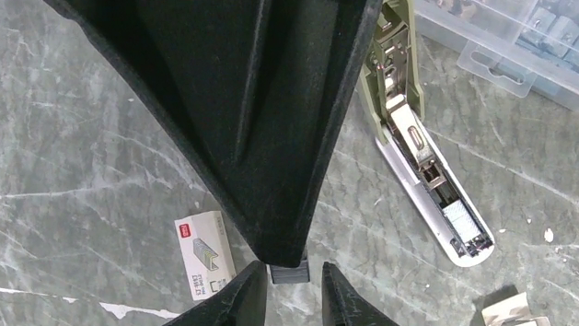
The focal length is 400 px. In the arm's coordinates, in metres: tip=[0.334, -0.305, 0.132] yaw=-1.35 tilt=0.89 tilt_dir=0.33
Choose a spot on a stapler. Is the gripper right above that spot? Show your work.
Stapler: pixel (428, 174)
Going straight down, the gripper lands at: (292, 269)
Error right in the image: about 0.063 m
Error up in the image: about 0.046 m
Image right, in the arm's axes = (cos(yaw), sin(yaw)) = (cos(-1.35), sin(-1.35)) = (0.219, -0.976)
Image up, in the arm's axes = (-sin(yaw), cos(yaw)) = (0.976, 0.219)
Move = error right * image right + error up * image up = 0.063 * (0.219, -0.976) + 0.046 * (0.976, 0.219) = (0.059, -0.051) m
Goal = tip + move = (0.334, -0.305) + (0.059, -0.051) = (0.393, -0.356) m
Length of the move = sqrt(0.059^2 + (-0.051)^2) = 0.078 m
Lined up (within 0.02 m)? 0.078 >= 0.02, so no
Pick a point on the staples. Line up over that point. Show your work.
Staples: pixel (290, 273)
Going straight down, the gripper lands at: (292, 269)
Error right in the image: about 0.002 m
Error up in the image: about 0.001 m
Image right, in the arm's axes = (cos(yaw), sin(yaw)) = (cos(-1.35), sin(-1.35)) = (0.219, -0.976)
Image up, in the arm's axes = (-sin(yaw), cos(yaw)) = (0.976, 0.219)
Move = error right * image right + error up * image up = 0.002 * (0.219, -0.976) + 0.001 * (0.976, 0.219) = (0.001, -0.002) m
Goal = tip + move = (0.334, -0.305) + (0.001, -0.002) = (0.335, -0.307) m
Length of the move = sqrt(0.001^2 + (-0.002)^2) = 0.002 m
Already lined up (within 0.02 m)? 0.002 < 0.02, so yes
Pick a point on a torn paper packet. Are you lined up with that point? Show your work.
Torn paper packet: pixel (514, 322)
Going straight down, the gripper lands at: (292, 269)
Error right in the image: about 0.122 m
Error up in the image: about -0.045 m
Image right, in the arm's axes = (cos(yaw), sin(yaw)) = (cos(-1.35), sin(-1.35)) = (0.219, -0.976)
Image up, in the arm's axes = (-sin(yaw), cos(yaw)) = (0.976, 0.219)
Move = error right * image right + error up * image up = 0.122 * (0.219, -0.976) + (-0.045) * (0.976, 0.219) = (-0.017, -0.129) m
Goal = tip + move = (0.334, -0.305) + (-0.017, -0.129) = (0.317, -0.434) m
Length of the move = sqrt((-0.017)^2 + (-0.129)^2) = 0.130 m
Lined up (within 0.02 m)? 0.130 >= 0.02, so no
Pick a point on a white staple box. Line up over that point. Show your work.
White staple box: pixel (203, 252)
Going straight down, the gripper lands at: (292, 269)
Error right in the image: about -0.074 m
Error up in the image: about -0.003 m
Image right, in the arm's axes = (cos(yaw), sin(yaw)) = (cos(-1.35), sin(-1.35)) = (0.219, -0.976)
Image up, in the arm's axes = (-sin(yaw), cos(yaw)) = (0.976, 0.219)
Move = error right * image right + error up * image up = -0.074 * (0.219, -0.976) + (-0.003) * (0.976, 0.219) = (-0.019, 0.072) m
Goal = tip + move = (0.334, -0.305) + (-0.019, 0.072) = (0.315, -0.233) m
Length of the move = sqrt((-0.019)^2 + 0.072^2) = 0.074 m
Already lined up (within 0.02 m)? 0.074 >= 0.02, so no
